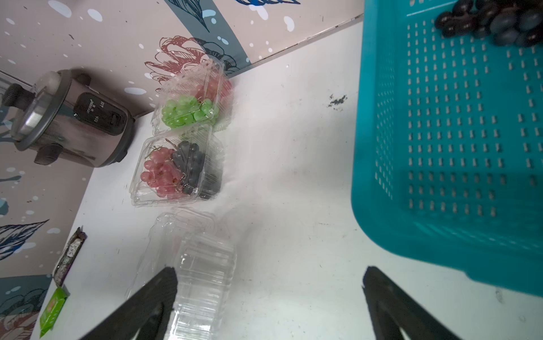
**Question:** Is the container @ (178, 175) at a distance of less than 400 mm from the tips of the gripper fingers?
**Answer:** yes

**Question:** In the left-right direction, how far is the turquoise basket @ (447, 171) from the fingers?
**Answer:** 187 mm right

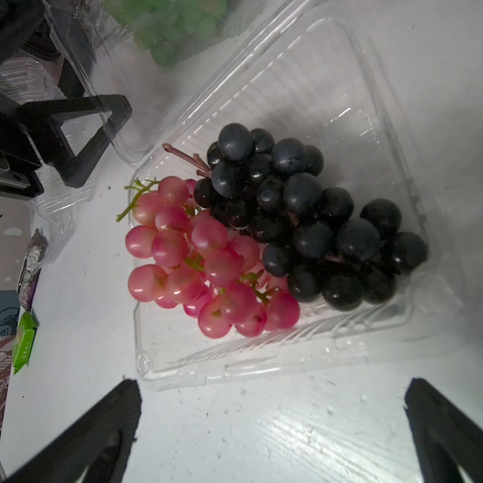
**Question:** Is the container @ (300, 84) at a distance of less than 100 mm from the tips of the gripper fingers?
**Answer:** no

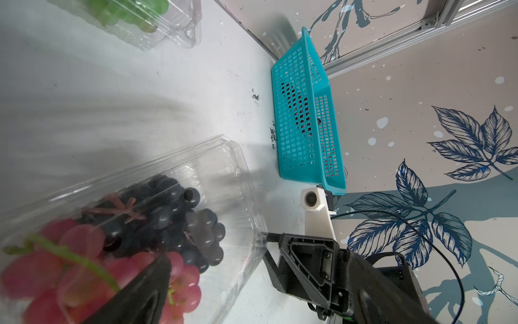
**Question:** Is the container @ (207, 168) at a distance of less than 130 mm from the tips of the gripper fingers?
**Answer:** no

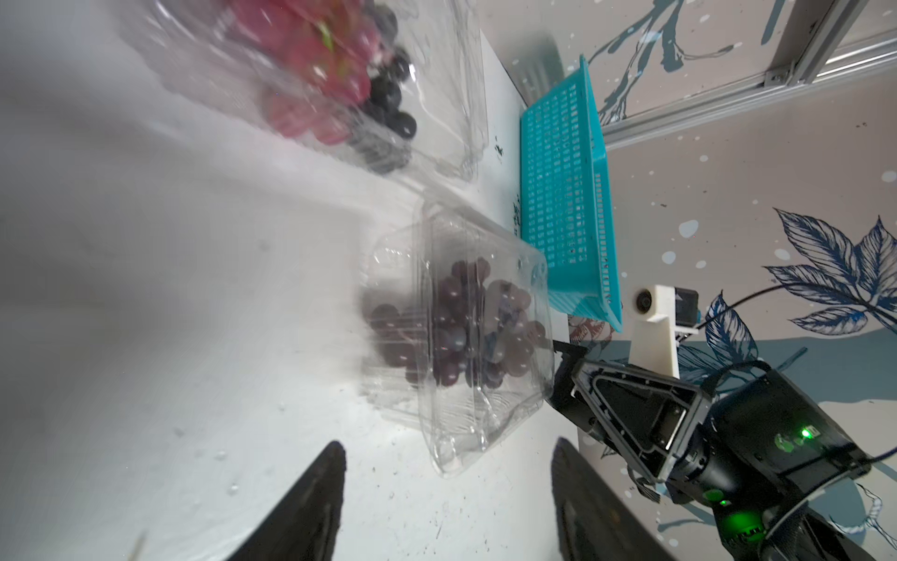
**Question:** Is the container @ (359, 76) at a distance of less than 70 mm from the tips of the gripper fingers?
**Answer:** no

